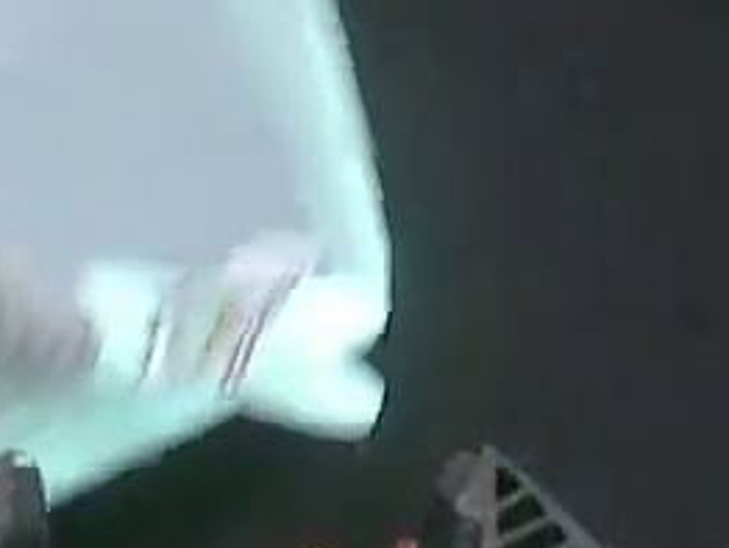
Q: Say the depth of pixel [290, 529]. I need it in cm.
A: 30.1 cm.
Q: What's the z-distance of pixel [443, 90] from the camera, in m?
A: 0.345 m.
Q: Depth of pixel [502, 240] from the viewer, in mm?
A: 340 mm.
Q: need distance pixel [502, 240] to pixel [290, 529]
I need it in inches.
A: 3.8 in.
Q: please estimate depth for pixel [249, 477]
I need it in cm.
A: 30.0 cm.
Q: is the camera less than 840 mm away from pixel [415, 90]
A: Yes.
